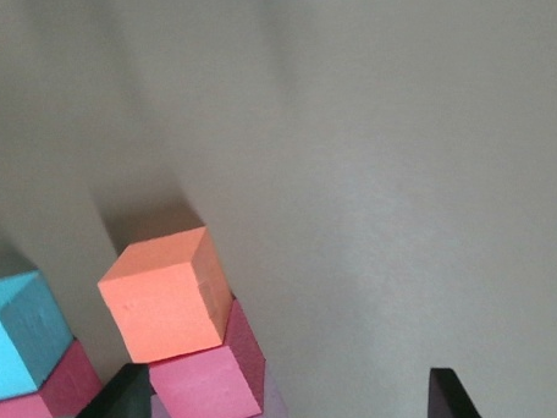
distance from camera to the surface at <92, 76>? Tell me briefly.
Depth: 30.9cm.

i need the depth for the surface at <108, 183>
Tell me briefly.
Roughly 33.3cm from the viewpoint.

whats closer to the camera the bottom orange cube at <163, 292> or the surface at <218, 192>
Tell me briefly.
The bottom orange cube at <163, 292> is nearer.

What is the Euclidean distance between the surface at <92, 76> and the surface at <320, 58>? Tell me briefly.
Straight line: 14.4cm.

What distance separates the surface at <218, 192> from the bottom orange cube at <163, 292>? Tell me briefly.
About 8.0cm apart.

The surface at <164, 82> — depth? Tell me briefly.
The depth is 30.9cm.

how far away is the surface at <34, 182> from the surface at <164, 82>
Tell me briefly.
roughly 11.4cm

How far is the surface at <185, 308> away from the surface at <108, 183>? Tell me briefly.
Somewhere around 10.5cm.

